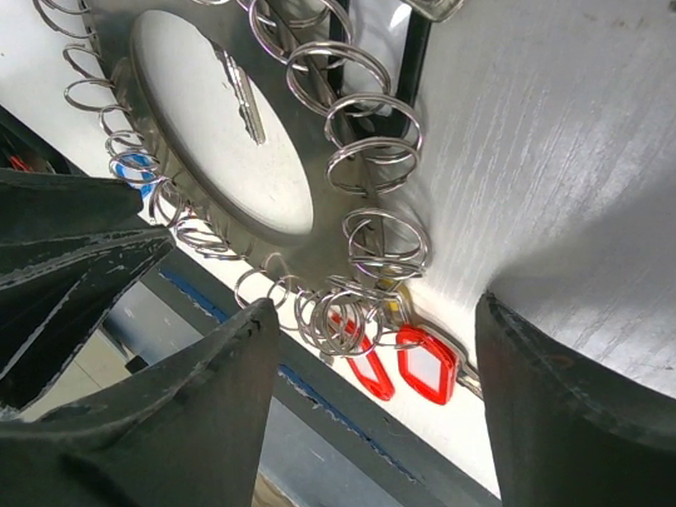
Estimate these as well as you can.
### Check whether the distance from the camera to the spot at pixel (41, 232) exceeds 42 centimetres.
No

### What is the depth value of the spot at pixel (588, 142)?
9.4 centimetres

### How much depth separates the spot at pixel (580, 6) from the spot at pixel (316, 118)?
5.9 centimetres

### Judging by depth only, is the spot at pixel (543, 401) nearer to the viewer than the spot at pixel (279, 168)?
Yes

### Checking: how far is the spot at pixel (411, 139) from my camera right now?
12.6 centimetres

